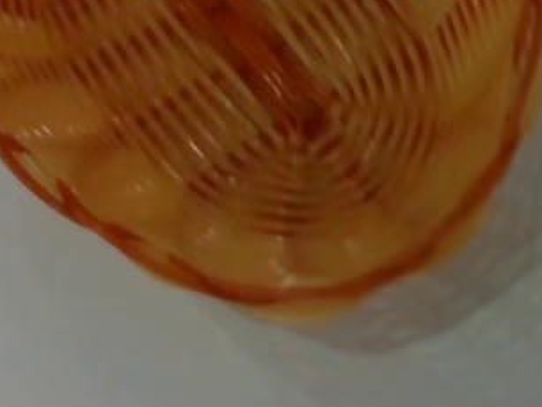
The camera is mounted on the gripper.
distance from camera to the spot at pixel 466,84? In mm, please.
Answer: The depth is 250 millimeters.
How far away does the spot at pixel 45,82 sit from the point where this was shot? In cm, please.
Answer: Its depth is about 26.8 centimeters.
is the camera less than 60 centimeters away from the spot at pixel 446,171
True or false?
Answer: True.
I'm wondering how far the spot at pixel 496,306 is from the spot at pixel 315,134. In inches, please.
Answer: approx 2.4 inches
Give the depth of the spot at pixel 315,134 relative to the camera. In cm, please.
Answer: Roughly 26.2 centimeters from the viewpoint.
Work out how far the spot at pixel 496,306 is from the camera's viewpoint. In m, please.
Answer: Depth: 0.257 meters.
